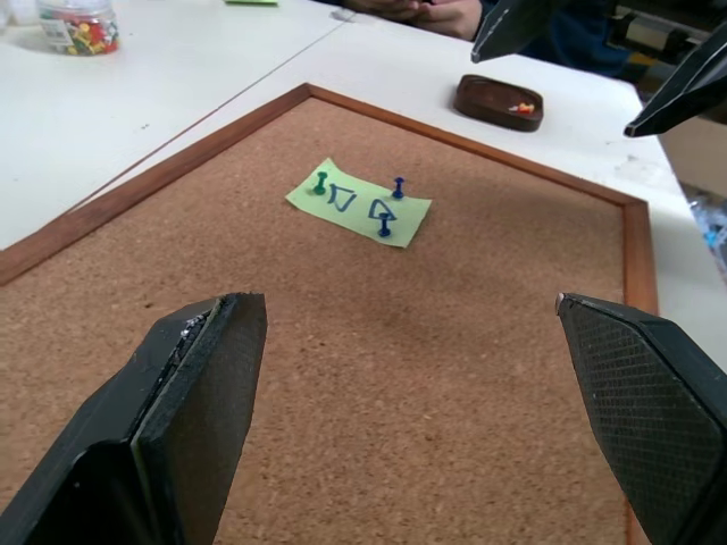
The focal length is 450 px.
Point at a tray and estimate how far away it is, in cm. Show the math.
Pixel: (499, 101)
Opposite edges: (456, 92), (543, 116)
Span in pixels = √((543 − 456)² + (116 − 92)²) = 90 px
Real span ≈ 9.1 cm
Depth = focal length × real span ÷ span in pixels = 450 × 9.1 ÷ 90 = 45.5 cm
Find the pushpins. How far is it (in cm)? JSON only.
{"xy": [384, 225], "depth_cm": 25.5}
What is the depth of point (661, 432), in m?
0.067
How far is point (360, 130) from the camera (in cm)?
35.6
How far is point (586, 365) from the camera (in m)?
0.091
